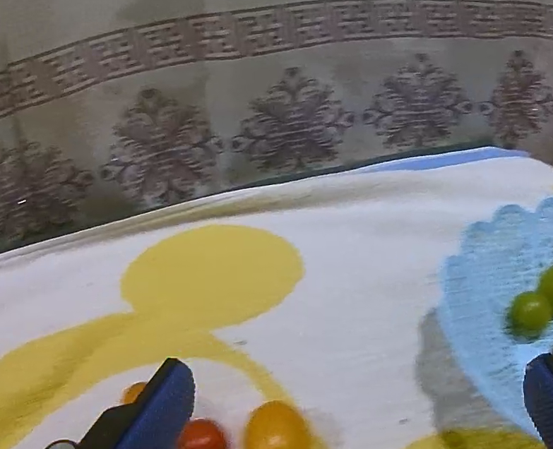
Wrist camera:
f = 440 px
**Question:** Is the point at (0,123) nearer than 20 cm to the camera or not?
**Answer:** No

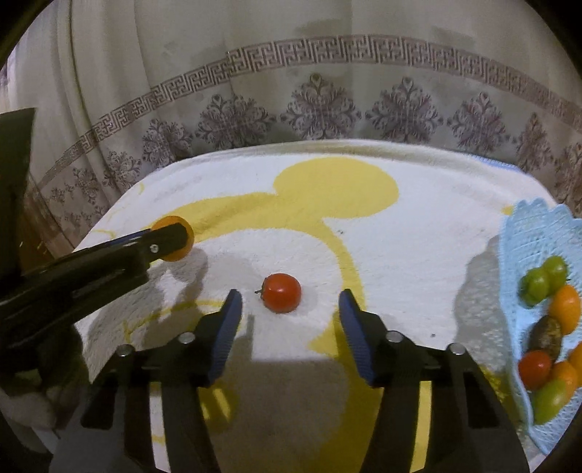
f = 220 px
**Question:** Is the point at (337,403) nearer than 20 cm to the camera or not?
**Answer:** Yes

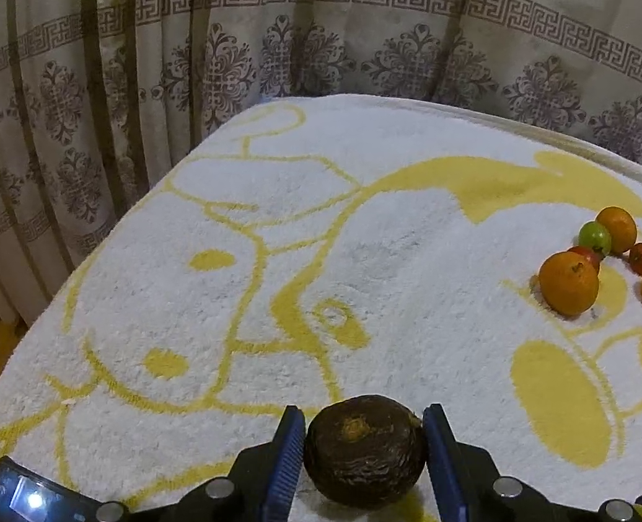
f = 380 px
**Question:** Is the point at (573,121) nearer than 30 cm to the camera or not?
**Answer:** No

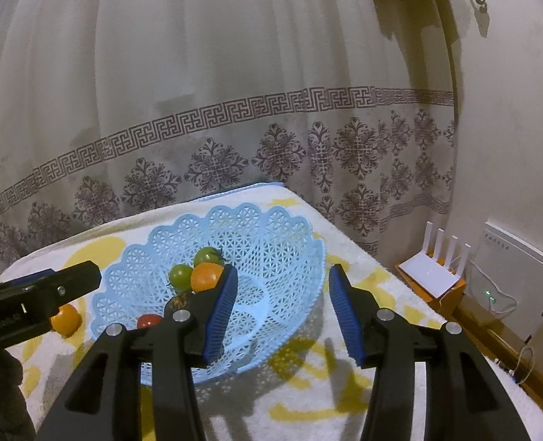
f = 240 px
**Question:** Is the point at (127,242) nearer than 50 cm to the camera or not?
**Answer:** Yes

